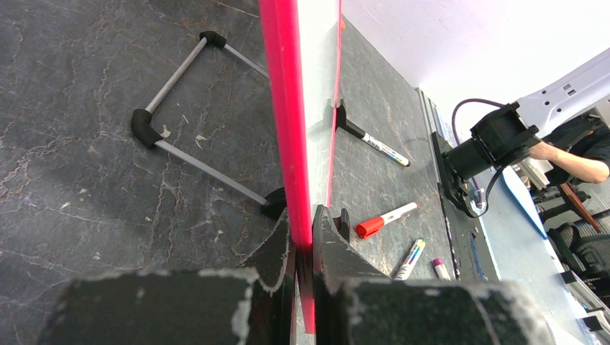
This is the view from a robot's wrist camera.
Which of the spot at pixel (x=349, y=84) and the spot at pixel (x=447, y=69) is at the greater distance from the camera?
the spot at pixel (x=447, y=69)
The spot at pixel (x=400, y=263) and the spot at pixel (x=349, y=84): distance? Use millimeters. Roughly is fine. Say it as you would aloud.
two hundred eighty-three millimetres
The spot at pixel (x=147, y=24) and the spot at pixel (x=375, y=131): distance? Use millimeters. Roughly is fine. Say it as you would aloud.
three hundred seven millimetres
